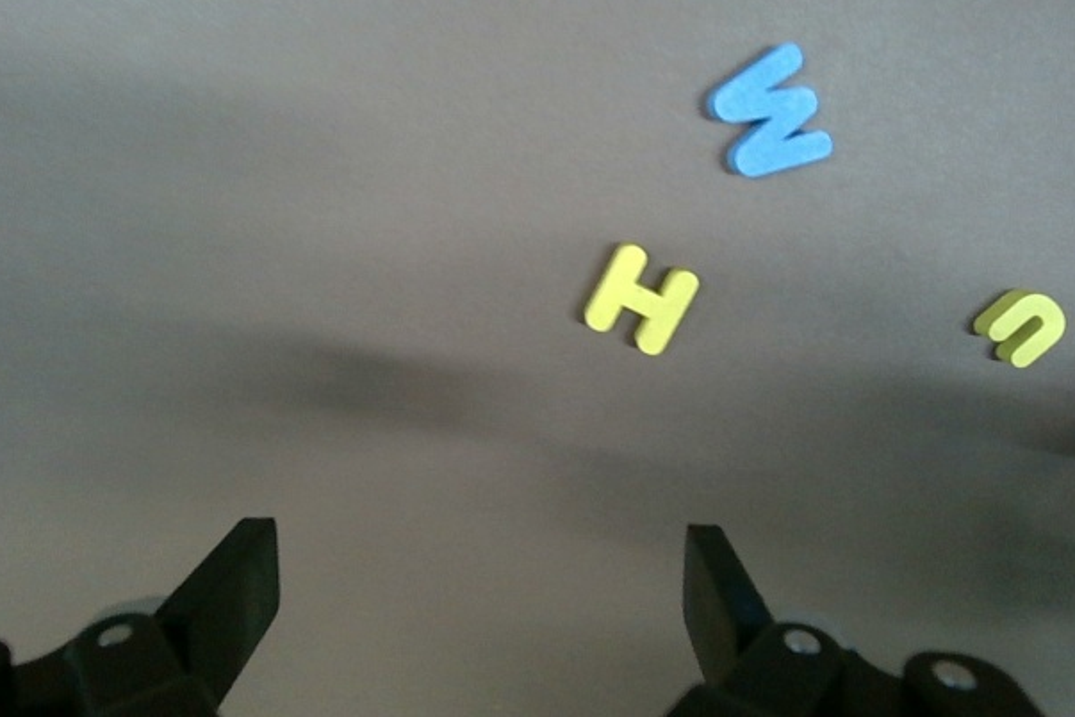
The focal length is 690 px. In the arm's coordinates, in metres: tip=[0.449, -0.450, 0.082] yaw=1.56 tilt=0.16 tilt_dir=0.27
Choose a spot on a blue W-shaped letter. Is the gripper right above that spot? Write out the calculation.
Blue W-shaped letter: at (772, 147)
Going straight down, the gripper lands at: (486, 411)
Error right in the picture ≈ 0.096 m
Error up in the picture ≈ 0.092 m
Picture right, in the arm's axes = (cos(yaw), sin(yaw)) = (cos(1.56), sin(1.56)) = (0.011, 1.000)
Picture up, in the arm's axes = (-sin(yaw), cos(yaw)) = (-1.000, 0.011)
Move = error right × picture right + error up × picture up = 0.096 × (0.011, 1.000) + 0.092 × (-1.000, 0.011) = (-0.091, 0.097) m
Target = tip + move = (0.449, -0.450) + (-0.091, 0.097) = (0.358, -0.353) m
Distance to move = √((-0.091)² + 0.097²) = 0.133 m
Lined up (within 0.02 m)? 0.133 ≥ 0.02, so no
